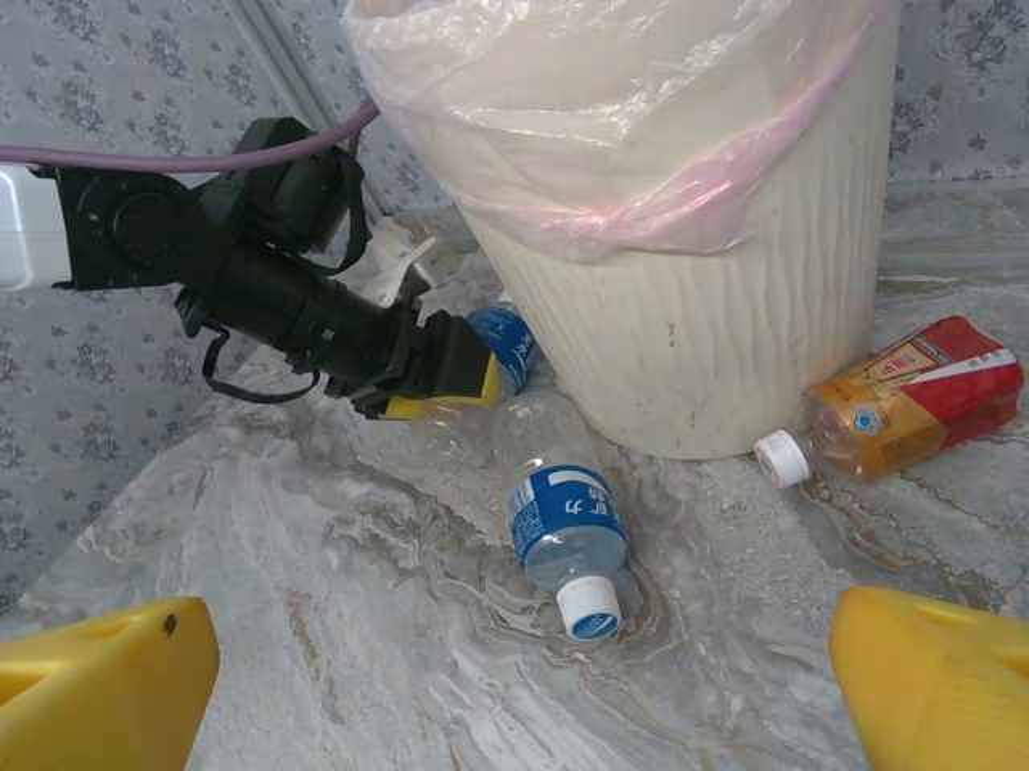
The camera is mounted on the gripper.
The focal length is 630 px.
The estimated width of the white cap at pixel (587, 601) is 3.0 cm.
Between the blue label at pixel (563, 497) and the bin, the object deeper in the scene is the blue label.
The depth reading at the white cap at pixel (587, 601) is 32.4 cm.
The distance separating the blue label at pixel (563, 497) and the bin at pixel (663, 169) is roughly 18.5 cm.
